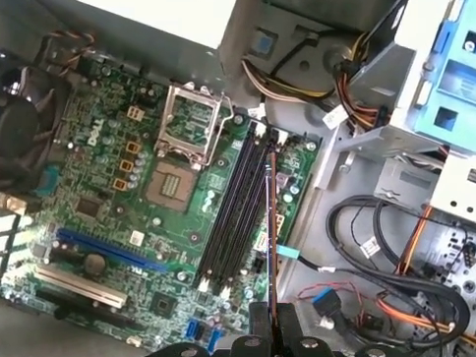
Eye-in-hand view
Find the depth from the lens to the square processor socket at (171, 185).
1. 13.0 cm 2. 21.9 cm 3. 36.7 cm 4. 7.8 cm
3

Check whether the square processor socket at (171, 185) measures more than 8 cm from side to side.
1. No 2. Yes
1

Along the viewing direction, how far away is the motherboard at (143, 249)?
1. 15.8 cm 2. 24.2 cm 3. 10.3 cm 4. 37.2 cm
4

